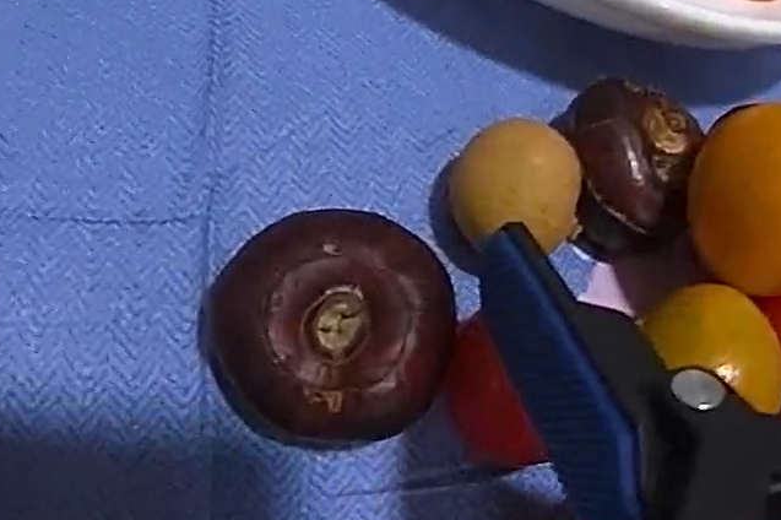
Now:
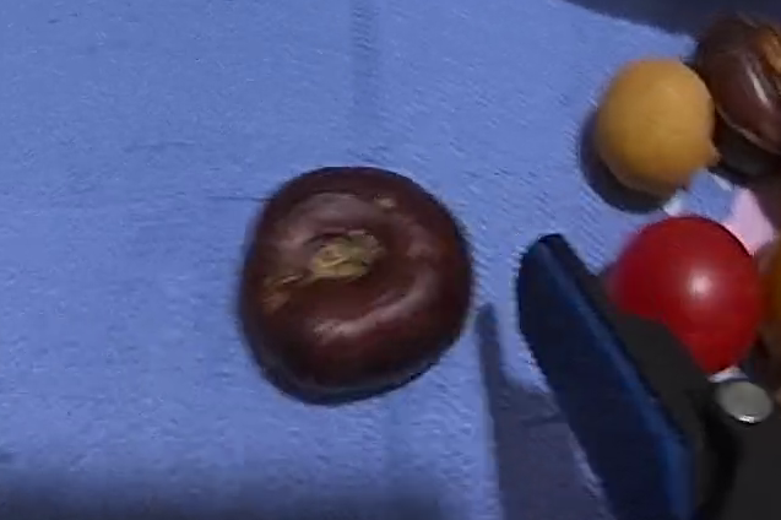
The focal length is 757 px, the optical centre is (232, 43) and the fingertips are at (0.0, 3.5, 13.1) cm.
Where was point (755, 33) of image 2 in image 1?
[639, 103]
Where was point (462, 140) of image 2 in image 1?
[307, 179]
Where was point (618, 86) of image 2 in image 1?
[483, 144]
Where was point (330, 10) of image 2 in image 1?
[184, 14]
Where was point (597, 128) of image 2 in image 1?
[455, 186]
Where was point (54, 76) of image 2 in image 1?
out of view
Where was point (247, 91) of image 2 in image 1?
[83, 96]
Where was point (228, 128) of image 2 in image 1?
[58, 136]
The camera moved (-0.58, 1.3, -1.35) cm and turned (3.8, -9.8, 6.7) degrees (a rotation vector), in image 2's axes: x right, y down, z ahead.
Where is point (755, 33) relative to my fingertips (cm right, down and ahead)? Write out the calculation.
In image 1: (639, 103)
Lens distortion: too large to triangulate
Estimated depth: about 14.4 cm
Right of the camera: about 12.1 cm
Down from the camera: about -0.2 cm
From the fingertips = (right, down, depth) - fingertips = (12.1, -0.2, 14.4) - (0.0, 3.5, 13.1) = (12.1, -3.7, 1.3) cm
Would the fingertips close on that exact spot? no
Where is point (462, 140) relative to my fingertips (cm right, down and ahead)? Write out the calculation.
In image 1: (307, 179)
Lens distortion: small
Corrected for the turn = (307, 179) rotated by (-3.8, 9.8, -6.7) degrees = (463, 219)
Shift in y = 219 - 140 = 79 px
Pixels from centre = 219 - 43 = 176 px
Depth = (focal length * move down - pixels from centre * move ahead) / shift = (757 * 1.3 - 176 * (-1.35)) / 79 = (984.1 - (-237.6)) / 79 = 1221.7 / 79 = 15.5 cm
Right of the camera: about 4.9 cm
Down from the camera: about 2.1 cm
From the fingertips = (right, down, depth) - fingertips = (4.9, 2.1, 15.5) - (0.0, 3.5, 13.1) = (4.9, -1.4, 2.4) cm
Would the fingertips close on that exact spot? no
